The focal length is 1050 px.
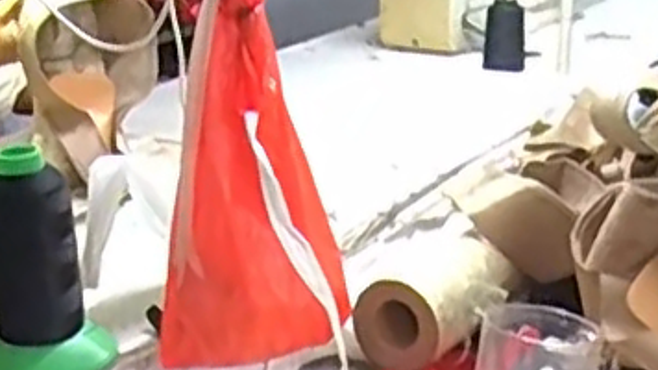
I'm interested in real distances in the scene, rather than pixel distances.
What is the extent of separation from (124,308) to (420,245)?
303 mm

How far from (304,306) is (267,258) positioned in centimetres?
3.8

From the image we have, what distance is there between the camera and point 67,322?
627 mm

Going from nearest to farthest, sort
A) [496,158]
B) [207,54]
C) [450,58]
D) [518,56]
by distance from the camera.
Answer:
1. [207,54]
2. [496,158]
3. [518,56]
4. [450,58]

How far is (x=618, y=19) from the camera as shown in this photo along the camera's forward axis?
6.008 feet

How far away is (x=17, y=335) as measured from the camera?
611 mm

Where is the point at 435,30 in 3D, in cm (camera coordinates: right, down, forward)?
(15.6, -22.8, 157.4)

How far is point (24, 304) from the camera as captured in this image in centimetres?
60.8

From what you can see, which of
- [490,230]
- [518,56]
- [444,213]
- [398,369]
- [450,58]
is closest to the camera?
[398,369]

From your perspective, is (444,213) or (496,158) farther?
(496,158)

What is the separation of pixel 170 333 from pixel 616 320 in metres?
0.276

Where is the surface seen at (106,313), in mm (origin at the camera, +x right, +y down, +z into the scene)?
(-149, 86, 693)

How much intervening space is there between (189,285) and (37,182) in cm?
10.5

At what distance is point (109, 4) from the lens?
0.981 m

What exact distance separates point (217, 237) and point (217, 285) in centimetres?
2.8

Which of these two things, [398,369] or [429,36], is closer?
[398,369]

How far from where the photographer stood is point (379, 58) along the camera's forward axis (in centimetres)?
159.7

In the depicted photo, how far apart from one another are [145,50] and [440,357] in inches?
18.63

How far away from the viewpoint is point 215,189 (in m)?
0.588

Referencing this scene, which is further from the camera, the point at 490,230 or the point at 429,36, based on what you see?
the point at 429,36

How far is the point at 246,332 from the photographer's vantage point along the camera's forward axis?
60.1 cm

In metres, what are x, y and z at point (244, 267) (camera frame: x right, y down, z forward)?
(-0.048, 0.047, 0.597)

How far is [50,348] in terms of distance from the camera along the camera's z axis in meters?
0.613
